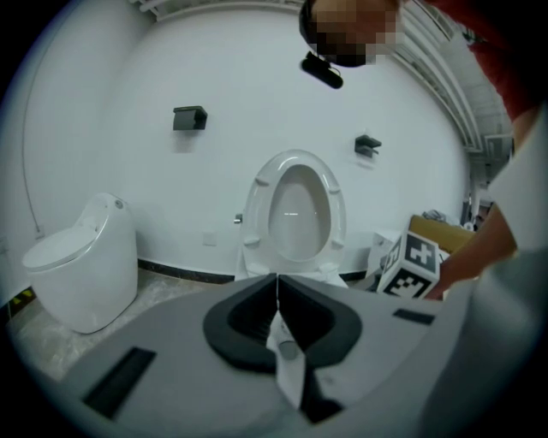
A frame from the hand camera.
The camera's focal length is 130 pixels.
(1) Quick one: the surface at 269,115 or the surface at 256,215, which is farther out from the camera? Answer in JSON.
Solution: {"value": "surface at 269,115"}
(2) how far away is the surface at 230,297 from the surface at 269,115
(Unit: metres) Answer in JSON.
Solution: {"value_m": 0.854}
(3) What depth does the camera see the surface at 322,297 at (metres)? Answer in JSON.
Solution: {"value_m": 0.068}
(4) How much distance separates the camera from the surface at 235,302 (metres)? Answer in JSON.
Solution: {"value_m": 0.063}
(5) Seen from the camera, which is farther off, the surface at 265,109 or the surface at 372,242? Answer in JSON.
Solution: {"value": "surface at 372,242"}
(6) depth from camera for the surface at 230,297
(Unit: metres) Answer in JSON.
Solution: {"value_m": 0.069}
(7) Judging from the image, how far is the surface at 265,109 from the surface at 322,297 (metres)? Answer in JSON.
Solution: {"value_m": 0.883}
